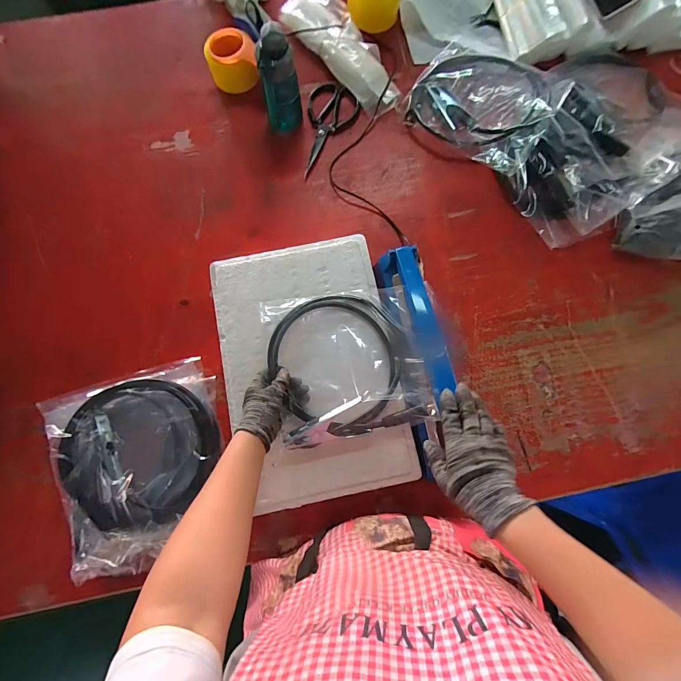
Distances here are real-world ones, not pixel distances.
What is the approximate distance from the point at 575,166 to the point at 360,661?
0.816 m

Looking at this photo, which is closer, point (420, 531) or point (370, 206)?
point (420, 531)

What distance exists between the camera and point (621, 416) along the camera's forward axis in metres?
0.599

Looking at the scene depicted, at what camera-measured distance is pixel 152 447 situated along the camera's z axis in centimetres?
54.0

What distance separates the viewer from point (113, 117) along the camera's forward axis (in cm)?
71.3

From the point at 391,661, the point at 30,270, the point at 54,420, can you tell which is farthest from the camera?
the point at 30,270

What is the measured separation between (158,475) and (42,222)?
52.5cm

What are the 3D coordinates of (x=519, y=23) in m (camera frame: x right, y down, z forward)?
(0.383, -0.679, 0.725)

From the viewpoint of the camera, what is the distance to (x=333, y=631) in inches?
9.80

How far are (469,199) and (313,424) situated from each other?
1.772ft

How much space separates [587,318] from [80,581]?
964 mm

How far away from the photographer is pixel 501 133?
677mm

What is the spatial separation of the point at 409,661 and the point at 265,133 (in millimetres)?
821

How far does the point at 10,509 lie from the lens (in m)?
0.562

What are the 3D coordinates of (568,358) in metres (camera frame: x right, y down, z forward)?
(0.424, 0.034, 0.628)

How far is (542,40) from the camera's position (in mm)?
693

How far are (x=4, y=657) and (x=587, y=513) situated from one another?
1990 mm

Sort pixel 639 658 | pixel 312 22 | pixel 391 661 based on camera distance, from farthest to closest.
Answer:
pixel 312 22 → pixel 639 658 → pixel 391 661

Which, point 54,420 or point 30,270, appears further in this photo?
point 30,270

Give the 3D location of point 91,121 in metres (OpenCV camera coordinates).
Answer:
(-0.523, -0.460, 0.709)

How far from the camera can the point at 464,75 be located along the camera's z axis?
2.343 feet

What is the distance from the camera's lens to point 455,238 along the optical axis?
2.235 ft
